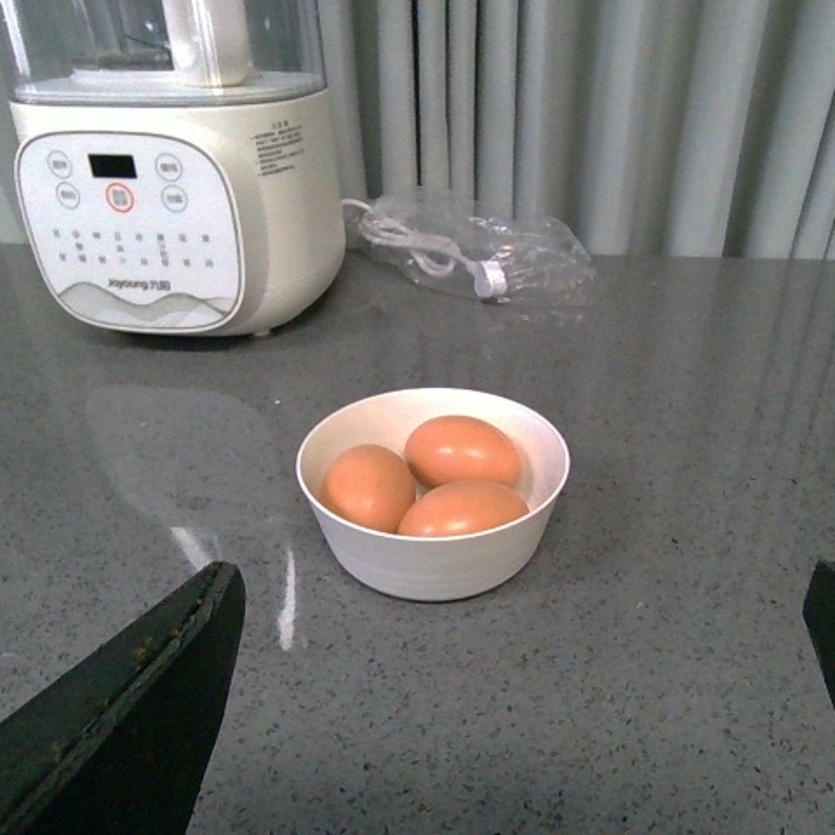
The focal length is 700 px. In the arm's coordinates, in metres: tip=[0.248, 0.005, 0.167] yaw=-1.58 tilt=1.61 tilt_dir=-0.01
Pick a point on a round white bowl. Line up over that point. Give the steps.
Round white bowl: pixel (434, 561)
Spot straight below the gripper: below the picture
Error right in the picture ≈ -0.019 m
Error up in the picture ≈ 0.130 m
Picture right, in the arm's axes = (cos(yaw), sin(yaw)) = (cos(-1.58), sin(-1.58)) = (-0.009, -1.000)
Picture up, in the arm's axes = (-sin(yaw), cos(yaw)) = (1.000, -0.009)
Move = error right · picture right + error up · picture up = -0.019 · (-0.009, -1.000) + 0.130 · (1.000, -0.009) = (0.130, 0.018) m
New position = tip + move = (0.248, 0.005) + (0.130, 0.018) = (0.378, 0.023) m
Length of the move = √(0.130² + 0.018²) = 0.131 m
Lined up before the move (within 0.02 m)? 0.131 ≥ 0.02, so no
